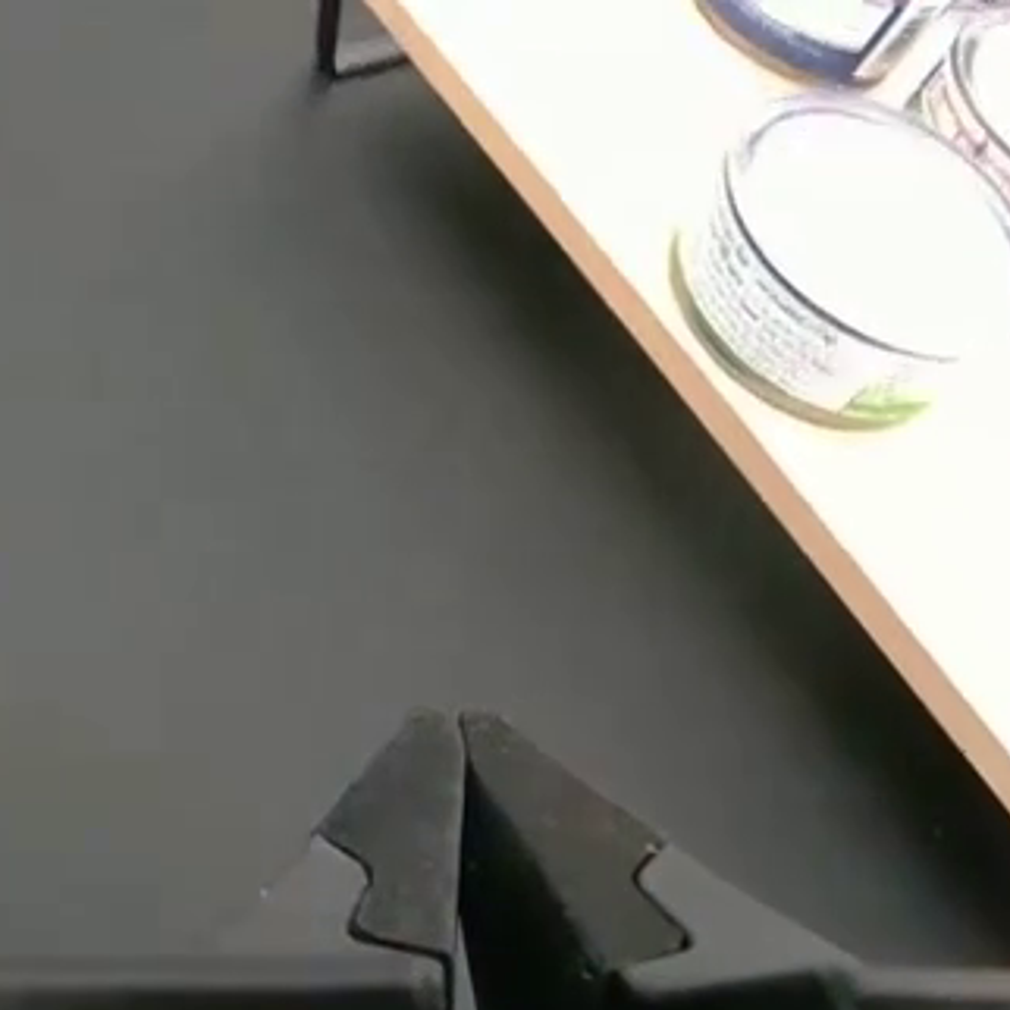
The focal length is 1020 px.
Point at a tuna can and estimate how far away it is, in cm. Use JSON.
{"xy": [857, 277], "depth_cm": 23.9}
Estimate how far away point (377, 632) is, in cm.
25.5
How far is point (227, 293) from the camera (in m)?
0.291
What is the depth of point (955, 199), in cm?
25.9
